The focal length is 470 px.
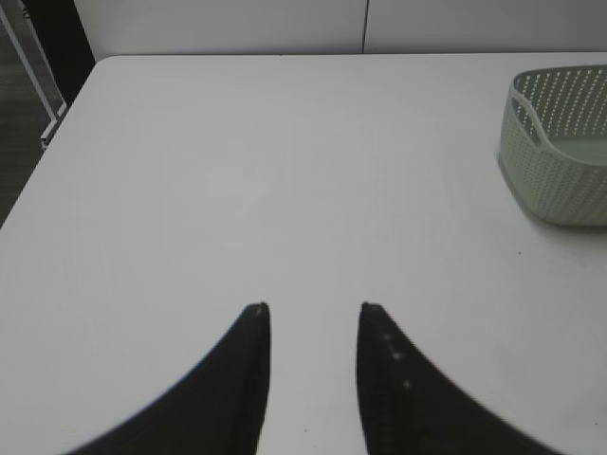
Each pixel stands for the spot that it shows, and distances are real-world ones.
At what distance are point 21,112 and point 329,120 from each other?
1.750 m

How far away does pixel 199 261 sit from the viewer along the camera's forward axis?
1.388ft

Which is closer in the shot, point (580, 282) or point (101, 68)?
point (580, 282)

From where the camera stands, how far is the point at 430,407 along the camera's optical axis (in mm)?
74

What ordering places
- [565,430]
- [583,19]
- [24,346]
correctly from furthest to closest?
1. [583,19]
2. [24,346]
3. [565,430]

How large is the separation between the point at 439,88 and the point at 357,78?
108 millimetres

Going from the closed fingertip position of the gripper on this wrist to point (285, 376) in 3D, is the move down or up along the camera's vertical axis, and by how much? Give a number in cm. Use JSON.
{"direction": "down", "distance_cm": 8.7}

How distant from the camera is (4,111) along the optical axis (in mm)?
1861

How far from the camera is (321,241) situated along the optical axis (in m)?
0.434

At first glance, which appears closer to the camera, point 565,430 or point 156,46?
point 565,430

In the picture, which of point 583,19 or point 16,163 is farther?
point 16,163

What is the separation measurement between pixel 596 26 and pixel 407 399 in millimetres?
751

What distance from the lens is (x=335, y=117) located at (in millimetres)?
565

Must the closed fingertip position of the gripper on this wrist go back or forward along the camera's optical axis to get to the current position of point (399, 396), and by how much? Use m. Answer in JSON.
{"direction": "back", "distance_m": 0.041}

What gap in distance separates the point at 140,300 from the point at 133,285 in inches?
0.69

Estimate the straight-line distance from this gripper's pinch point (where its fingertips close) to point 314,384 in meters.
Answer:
0.242

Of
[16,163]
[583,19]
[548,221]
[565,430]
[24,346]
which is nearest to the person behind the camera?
[565,430]

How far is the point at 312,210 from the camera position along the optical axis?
0.462 m

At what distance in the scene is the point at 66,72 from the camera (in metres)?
0.730

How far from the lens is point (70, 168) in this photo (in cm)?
51.2

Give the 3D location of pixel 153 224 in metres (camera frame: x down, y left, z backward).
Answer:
(0.012, 0.146, -0.454)

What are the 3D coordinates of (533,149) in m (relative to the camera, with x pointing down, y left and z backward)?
(-0.054, -0.199, -0.408)

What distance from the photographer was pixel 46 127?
176.8 centimetres

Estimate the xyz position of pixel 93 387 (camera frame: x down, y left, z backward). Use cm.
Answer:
(13.0, 15.5, -34.8)

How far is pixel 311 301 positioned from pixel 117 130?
1.083 ft

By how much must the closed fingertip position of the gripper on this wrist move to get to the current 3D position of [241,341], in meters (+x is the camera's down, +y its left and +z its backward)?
(-0.009, 0.015, 0.025)

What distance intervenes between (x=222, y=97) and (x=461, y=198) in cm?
32.3
